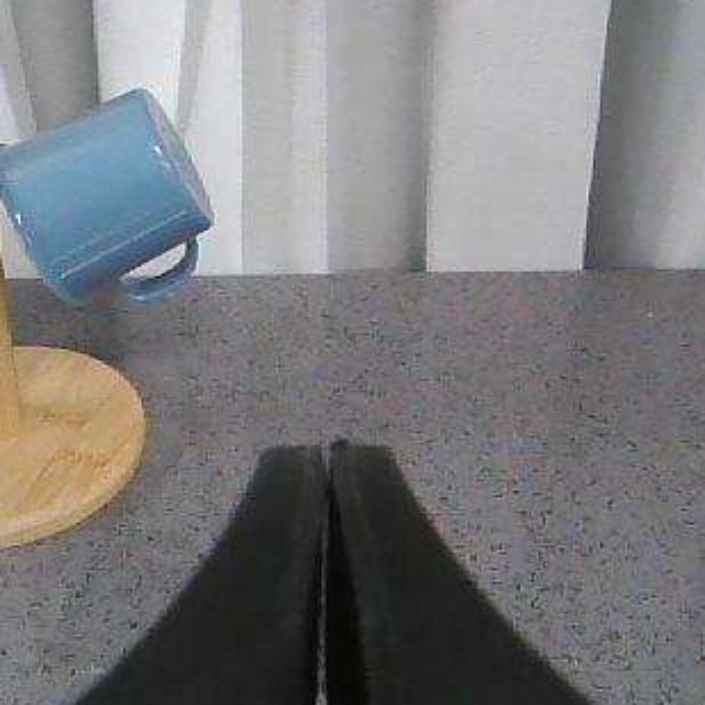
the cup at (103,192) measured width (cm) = 7.5
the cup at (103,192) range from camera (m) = 0.445
